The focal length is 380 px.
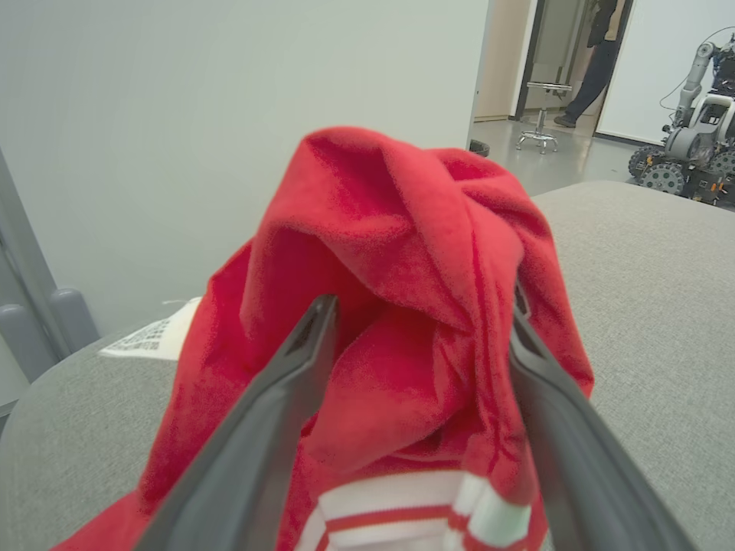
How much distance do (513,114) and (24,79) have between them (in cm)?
406.6

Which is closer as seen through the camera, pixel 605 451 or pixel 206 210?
pixel 605 451

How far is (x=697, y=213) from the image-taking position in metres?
0.632

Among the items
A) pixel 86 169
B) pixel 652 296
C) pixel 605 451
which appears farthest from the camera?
pixel 86 169

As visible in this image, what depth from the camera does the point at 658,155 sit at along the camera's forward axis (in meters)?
1.906

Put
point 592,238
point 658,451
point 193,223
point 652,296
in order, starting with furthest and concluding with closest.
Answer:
point 193,223 > point 592,238 > point 652,296 > point 658,451

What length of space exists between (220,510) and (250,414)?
1.7 cm

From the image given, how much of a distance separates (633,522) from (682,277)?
49.6cm

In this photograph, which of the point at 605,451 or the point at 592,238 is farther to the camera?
the point at 592,238

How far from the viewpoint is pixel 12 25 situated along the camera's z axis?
0.436 metres

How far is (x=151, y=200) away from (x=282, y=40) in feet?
1.112

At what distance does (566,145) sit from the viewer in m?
2.957

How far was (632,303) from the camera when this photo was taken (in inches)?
14.20

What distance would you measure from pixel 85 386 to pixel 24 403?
0.200 ft

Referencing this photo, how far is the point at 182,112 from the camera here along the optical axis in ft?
1.929

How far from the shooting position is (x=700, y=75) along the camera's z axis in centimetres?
183.5

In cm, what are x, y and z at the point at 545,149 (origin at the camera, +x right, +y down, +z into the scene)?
(140.3, -99.6, 285.1)

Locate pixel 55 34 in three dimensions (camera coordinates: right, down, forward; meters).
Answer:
(-0.379, -0.294, 0.463)

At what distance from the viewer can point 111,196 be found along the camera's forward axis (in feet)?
1.893

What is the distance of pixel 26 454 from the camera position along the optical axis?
0.835 feet

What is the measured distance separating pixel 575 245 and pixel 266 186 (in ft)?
1.776

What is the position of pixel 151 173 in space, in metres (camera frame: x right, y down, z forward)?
(-0.331, -0.157, 0.597)

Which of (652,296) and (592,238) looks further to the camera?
(592,238)
